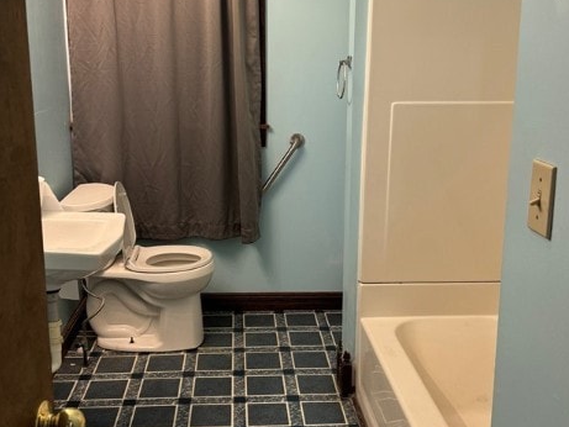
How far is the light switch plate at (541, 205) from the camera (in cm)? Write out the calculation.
Endpoints: (544, 162), (538, 235)
Actual size ≈ 11.1 cm
Size in pixels = √((544 - 538)² + (235 - 162)²) = 73 px
Focal length ≈ 650 px
Distance = focal length · actual size / size in pixels = 650 · 11.1 / 73 = 98.8 cm
